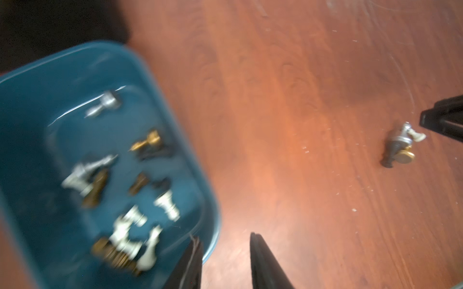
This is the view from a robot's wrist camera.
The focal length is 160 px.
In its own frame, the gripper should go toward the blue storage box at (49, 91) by 21cm left and 6cm up.
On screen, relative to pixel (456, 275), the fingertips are higher.
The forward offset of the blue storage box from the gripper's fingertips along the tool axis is 13cm.
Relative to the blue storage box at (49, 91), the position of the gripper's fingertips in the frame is lower.
